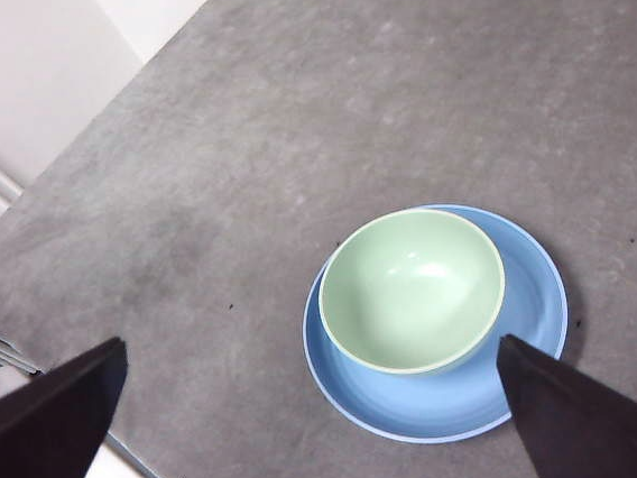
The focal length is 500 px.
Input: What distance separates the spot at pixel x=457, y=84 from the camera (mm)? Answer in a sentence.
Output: From the lens, the spot at pixel x=457, y=84 is about 554 mm away.
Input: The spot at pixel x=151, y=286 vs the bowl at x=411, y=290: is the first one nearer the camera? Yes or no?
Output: no
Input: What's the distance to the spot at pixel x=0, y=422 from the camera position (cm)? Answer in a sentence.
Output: Along the camera's viewing axis, the spot at pixel x=0, y=422 is 8.3 cm out.
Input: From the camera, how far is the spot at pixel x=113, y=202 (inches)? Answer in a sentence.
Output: The spot at pixel x=113, y=202 sits 26.1 in from the camera.
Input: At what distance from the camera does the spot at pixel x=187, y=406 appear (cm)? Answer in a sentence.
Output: Looking through the camera, the spot at pixel x=187, y=406 is about 44.6 cm away.
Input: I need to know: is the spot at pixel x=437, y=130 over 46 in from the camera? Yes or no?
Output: no
